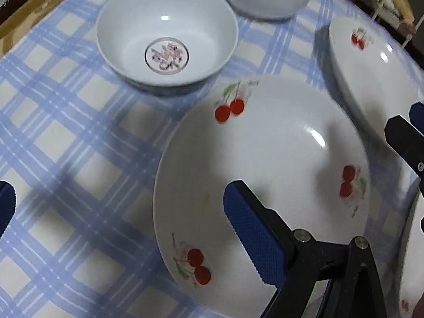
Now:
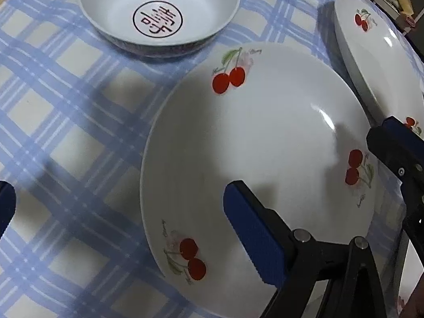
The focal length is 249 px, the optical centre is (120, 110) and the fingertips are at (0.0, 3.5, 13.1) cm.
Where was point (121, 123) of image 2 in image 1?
[136, 150]
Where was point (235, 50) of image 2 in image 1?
[235, 84]
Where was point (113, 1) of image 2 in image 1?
[126, 40]
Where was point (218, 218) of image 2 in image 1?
[222, 231]
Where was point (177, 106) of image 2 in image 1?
[184, 135]
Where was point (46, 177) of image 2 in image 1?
[70, 197]
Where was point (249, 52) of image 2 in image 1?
[247, 84]
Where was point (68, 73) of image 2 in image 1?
[88, 106]
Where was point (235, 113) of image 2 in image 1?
[235, 138]
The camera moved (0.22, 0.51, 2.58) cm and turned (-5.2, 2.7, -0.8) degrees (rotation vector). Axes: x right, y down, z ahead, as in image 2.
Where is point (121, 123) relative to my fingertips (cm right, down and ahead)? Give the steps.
In image 1: (136, 150)
Lens distortion: small
With the camera's turn undone = (136, 150) rotated by (5.2, -2.7, 0.8) degrees = (124, 127)
Shift in y = 127 - 123 = 4 px, too small to triangulate
Depth ~ 16.7 cm
Right of the camera = (x - centre x) * depth / focal length = (121 - 120) * 16.7 / 249 = 0.1 cm
Down from the camera = (y - centre y) * depth / focal length = (123 - 110) * 16.7 / 249 = 0.9 cm
From the fingertips = (right, down, depth) - fingertips = (0.1, 0.9, 16.7) - (0.0, 3.5, 13.1) = (0.1, -2.6, 3.6) cm
Would the fingertips close on that exact spot? no
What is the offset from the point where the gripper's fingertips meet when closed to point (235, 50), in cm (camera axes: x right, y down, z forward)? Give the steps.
In image 1: (235, 84)
Lens distortion: too large to triangulate
Depth ~ 15.0 cm
Right of the camera ~ 7.7 cm
Down from the camera ~ -4.0 cm
From the fingertips = (right, down, depth) - fingertips = (7.7, -4.0, 15.0) - (0.0, 3.5, 13.1) = (7.7, -7.5, 1.9) cm
Would the fingertips close on that exact spot? no
